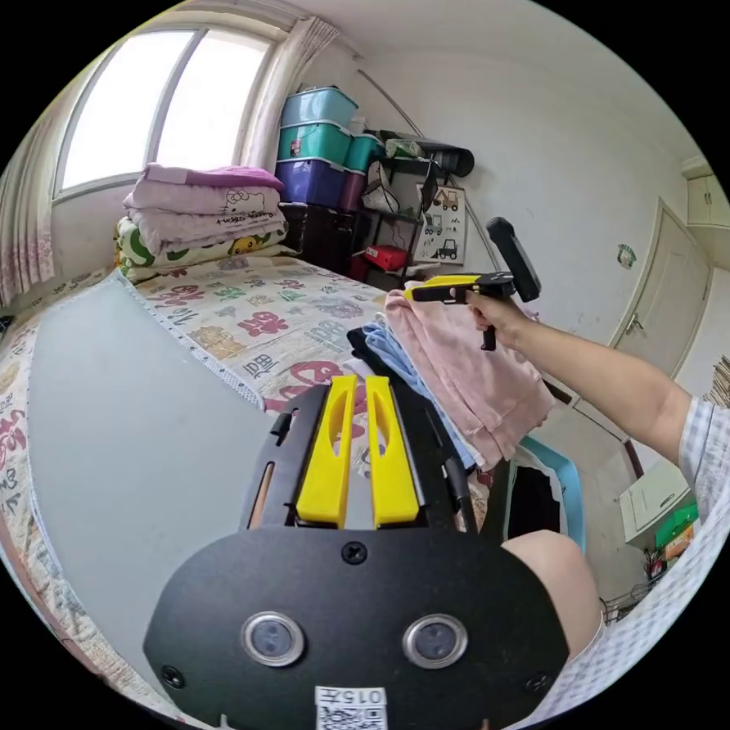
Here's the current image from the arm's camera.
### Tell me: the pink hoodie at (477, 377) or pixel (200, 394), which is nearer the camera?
pixel (200, 394)

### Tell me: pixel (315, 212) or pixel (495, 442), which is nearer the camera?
pixel (495, 442)

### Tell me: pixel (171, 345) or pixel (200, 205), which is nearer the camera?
pixel (171, 345)

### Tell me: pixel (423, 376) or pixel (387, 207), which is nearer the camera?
pixel (423, 376)

